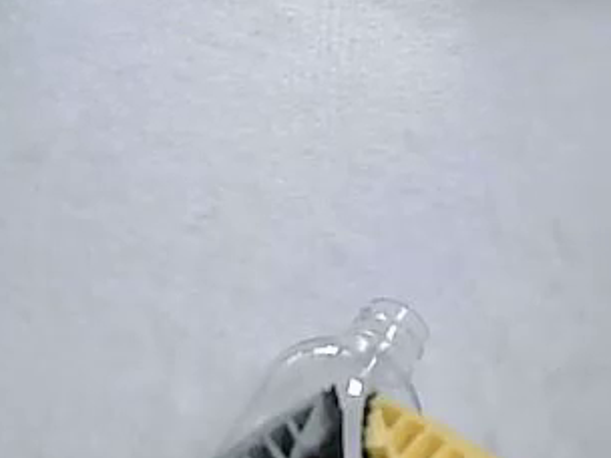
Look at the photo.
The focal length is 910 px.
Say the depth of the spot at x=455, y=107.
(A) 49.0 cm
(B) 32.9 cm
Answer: B
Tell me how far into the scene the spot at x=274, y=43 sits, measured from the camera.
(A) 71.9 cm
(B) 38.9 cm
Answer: B
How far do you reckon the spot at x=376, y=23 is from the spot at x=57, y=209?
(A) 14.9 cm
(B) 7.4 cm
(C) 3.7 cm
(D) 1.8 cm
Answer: A
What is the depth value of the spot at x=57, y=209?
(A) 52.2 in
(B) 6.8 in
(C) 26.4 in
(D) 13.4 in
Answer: D
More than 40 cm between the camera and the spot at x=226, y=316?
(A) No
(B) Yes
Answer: A
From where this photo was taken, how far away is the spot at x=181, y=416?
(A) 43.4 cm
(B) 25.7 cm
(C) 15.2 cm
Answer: B
